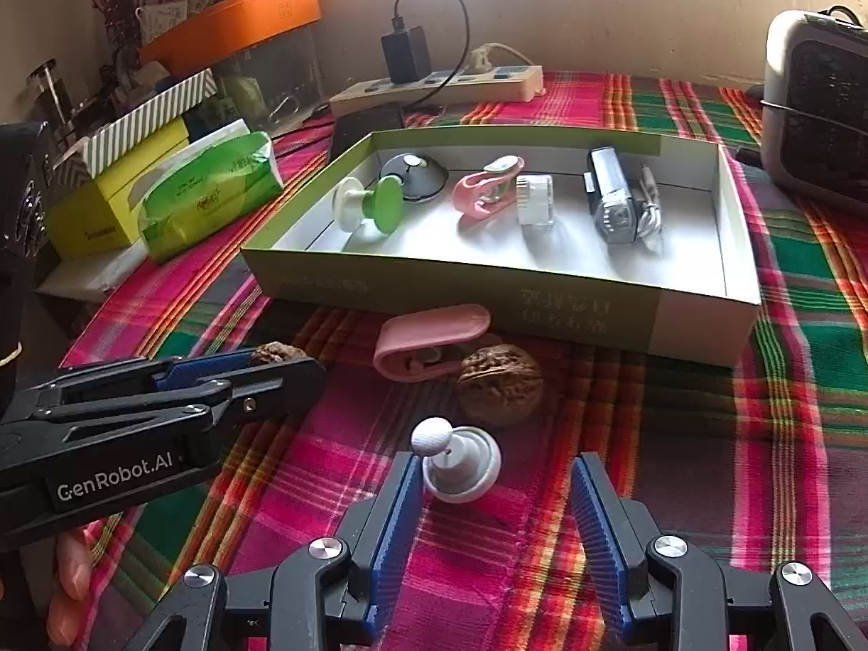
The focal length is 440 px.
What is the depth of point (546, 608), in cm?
11.2
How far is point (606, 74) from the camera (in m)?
0.45
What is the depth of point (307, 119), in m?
0.49
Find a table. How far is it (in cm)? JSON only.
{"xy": [816, 445], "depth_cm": 12.7}
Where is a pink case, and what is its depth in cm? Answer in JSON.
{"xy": [432, 342], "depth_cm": 15.5}
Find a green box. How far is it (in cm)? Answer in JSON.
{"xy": [496, 296], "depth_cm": 16.7}
